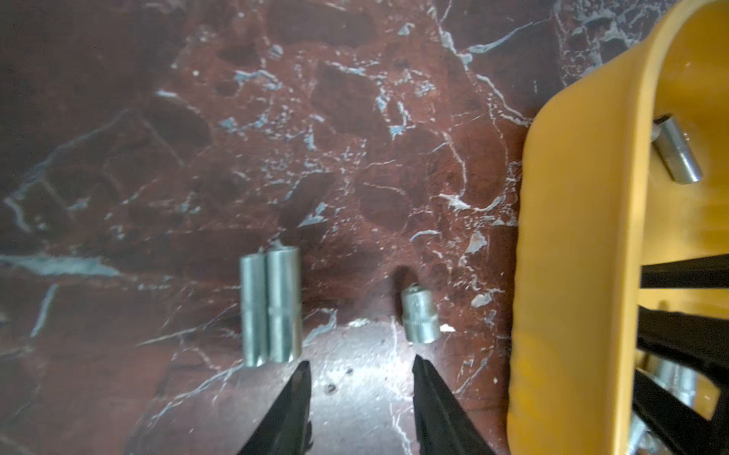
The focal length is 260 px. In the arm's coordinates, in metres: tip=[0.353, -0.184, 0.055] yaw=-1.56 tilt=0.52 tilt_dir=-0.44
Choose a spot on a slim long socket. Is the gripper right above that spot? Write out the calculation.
Slim long socket: at (282, 259)
Spot straight below the gripper: (345, 329)
Gap right in the picture ≈ -0.031 m
Gap up in the picture ≈ 0.036 m
Picture right, in the arm's axes = (cos(yaw), sin(yaw)) = (cos(-1.56), sin(-1.56)) = (0.011, -1.000)
Picture up, in the arm's axes = (-sin(yaw), cos(yaw)) = (1.000, 0.011)
Move = gap right × picture right + gap up × picture up = -0.031 × (0.011, -1.000) + 0.036 × (1.000, 0.011) = (0.036, 0.031) m
Target = tip + move = (0.353, -0.184) + (0.036, 0.031) = (0.389, -0.153) m
Distance to move = √(0.036² + 0.031²) = 0.048 m
Lined up (within 0.02 m)? 0.048 ≥ 0.02, so no
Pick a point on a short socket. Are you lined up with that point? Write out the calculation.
Short socket: at (421, 323)
Spot straight below the gripper: (345, 329)
Gap right in the picture ≈ 0.037 m
Gap up in the picture ≈ 0.004 m
Picture right, in the arm's axes = (cos(yaw), sin(yaw)) = (cos(-1.56), sin(-1.56)) = (0.011, -1.000)
Picture up, in the arm's axes = (-sin(yaw), cos(yaw)) = (1.000, 0.011)
Move = gap right × picture right + gap up × picture up = 0.037 × (0.011, -1.000) + 0.004 × (1.000, 0.011) = (0.004, -0.037) m
Target = tip + move = (0.353, -0.184) + (0.004, -0.037) = (0.357, -0.221) m
Distance to move = √(0.004² + (-0.037)²) = 0.037 m
Lined up (within 0.02 m)? 0.037 ≥ 0.02, so no
